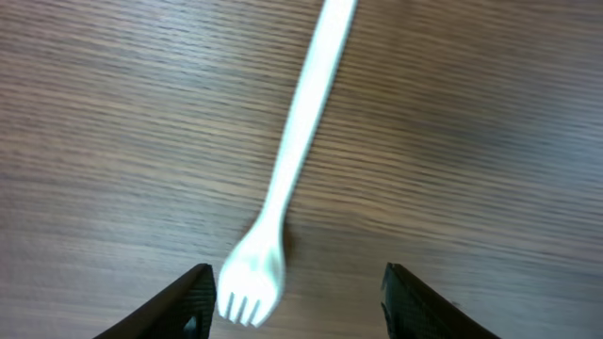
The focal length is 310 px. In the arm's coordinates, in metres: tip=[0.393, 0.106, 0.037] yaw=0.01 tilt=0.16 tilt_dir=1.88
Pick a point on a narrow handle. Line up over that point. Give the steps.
Narrow handle: at (325, 50)
Spot straight below the gripper: (305, 213)
Gap right in the image ≈ 0.008 m
Gap up in the image ≈ 0.070 m
Image right, in the arm's axes = (cos(yaw), sin(yaw)) = (cos(0.01), sin(0.01)) = (1.000, 0.010)
Image up, in the arm's axes = (-sin(yaw), cos(yaw)) = (-0.010, 1.000)
Move = gap right × image right + gap up × image up = 0.008 × (1.000, 0.010) + 0.070 × (-0.010, 1.000) = (0.007, 0.070) m
Target = tip + move = (0.393, 0.106) + (0.007, 0.070) = (0.400, 0.176) m
Length of the move = √(0.007² + 0.070²) = 0.070 m
Lined up before moving (within 0.02 m)? 0.070 ≥ 0.02, so no
